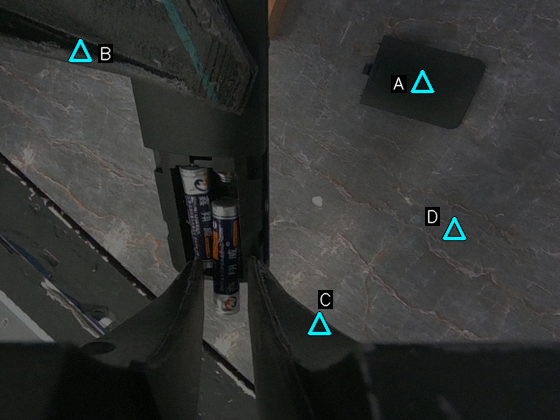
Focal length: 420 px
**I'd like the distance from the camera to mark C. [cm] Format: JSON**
{"answer_cm": 8.9}

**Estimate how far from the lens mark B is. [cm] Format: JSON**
{"answer_cm": 9.6}

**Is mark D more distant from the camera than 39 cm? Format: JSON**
{"answer": false}

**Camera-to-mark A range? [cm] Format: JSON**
{"answer_cm": 24.3}

